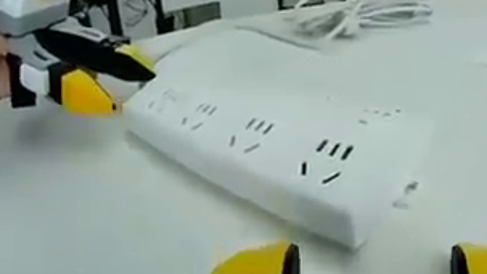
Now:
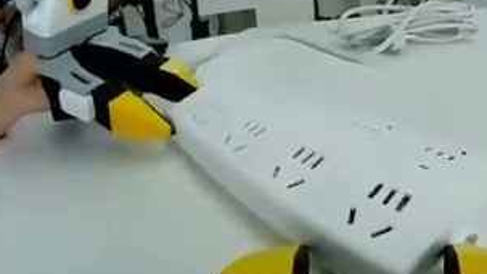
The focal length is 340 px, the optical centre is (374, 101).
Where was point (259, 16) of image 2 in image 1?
[223, 10]
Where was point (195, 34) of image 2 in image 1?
[159, 31]
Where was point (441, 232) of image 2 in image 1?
[366, 197]
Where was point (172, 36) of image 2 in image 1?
[136, 33]
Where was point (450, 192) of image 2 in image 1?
[379, 160]
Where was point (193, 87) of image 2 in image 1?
[150, 73]
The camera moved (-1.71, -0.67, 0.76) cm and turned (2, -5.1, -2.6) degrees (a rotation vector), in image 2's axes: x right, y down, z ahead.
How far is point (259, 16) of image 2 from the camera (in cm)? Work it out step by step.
Match in image 1: (223, 10)
Lens distortion: too large to triangulate
Depth ≈ 191.5 cm
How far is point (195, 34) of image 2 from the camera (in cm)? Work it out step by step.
Match in image 1: (159, 31)
Lens distortion: too large to triangulate
Depth ≈ 158.9 cm
